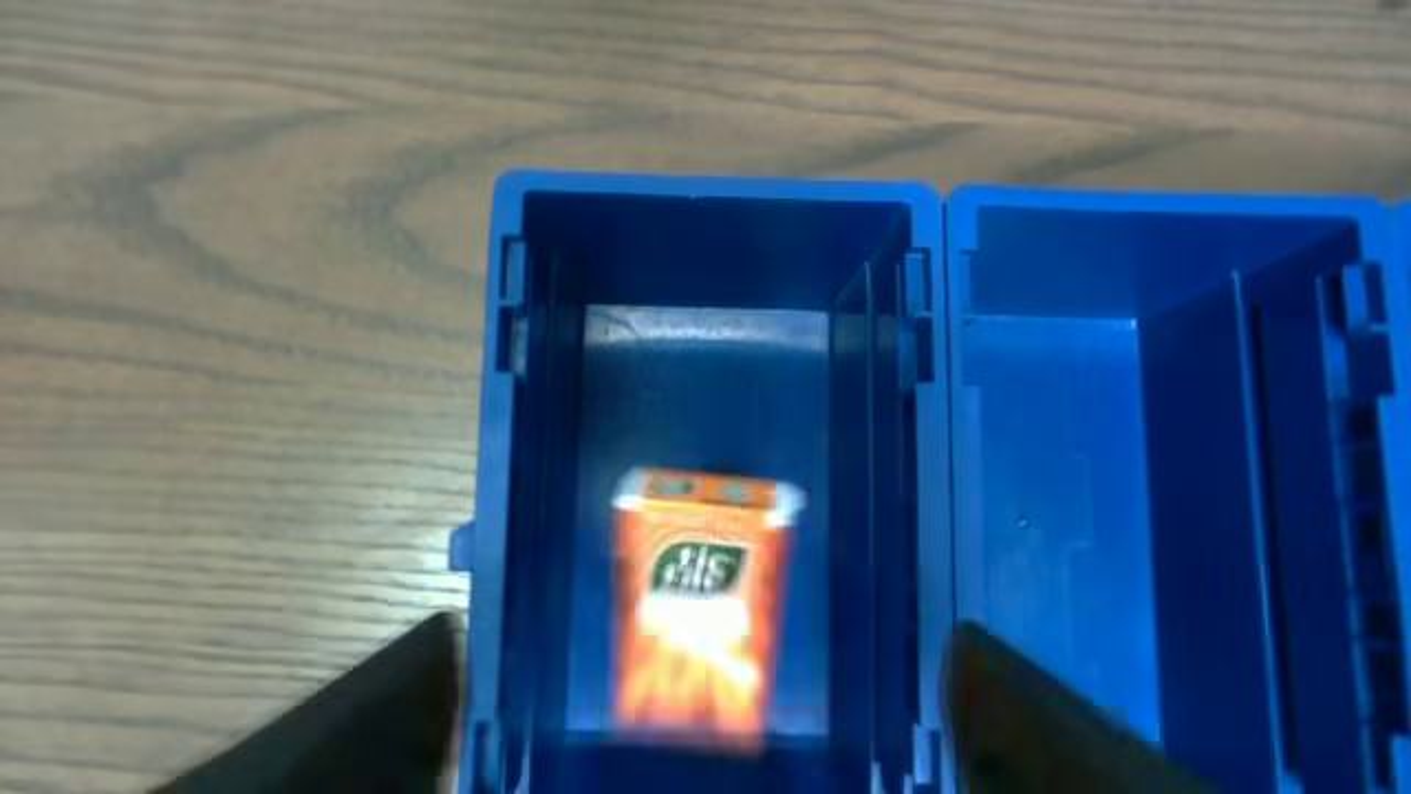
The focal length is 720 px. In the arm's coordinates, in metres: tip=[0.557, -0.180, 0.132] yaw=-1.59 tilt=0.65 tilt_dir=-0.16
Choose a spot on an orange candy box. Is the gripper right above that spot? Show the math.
Orange candy box: at (704, 618)
Spot straight below the gripper: (677, 602)
Error right in the picture: about 0.007 m
Error up in the picture: about -0.003 m
Picture right, in the arm's axes = (cos(yaw), sin(yaw)) = (cos(-1.59), sin(-1.59)) = (-0.019, -1.000)
Picture up, in the arm's axes = (-sin(yaw), cos(yaw)) = (1.000, -0.019)
Move = error right * picture right + error up * picture up = 0.007 * (-0.019, -1.000) + (-0.003) * (1.000, -0.019) = (-0.003, -0.007) m
Goal = tip + move = (0.557, -0.180) + (-0.003, -0.007) = (0.554, -0.187) m
Length of the move = sqrt((-0.003)^2 + (-0.007)^2) = 0.008 m
Lined up (within 0.02 m)? 0.008 < 0.02, so yes
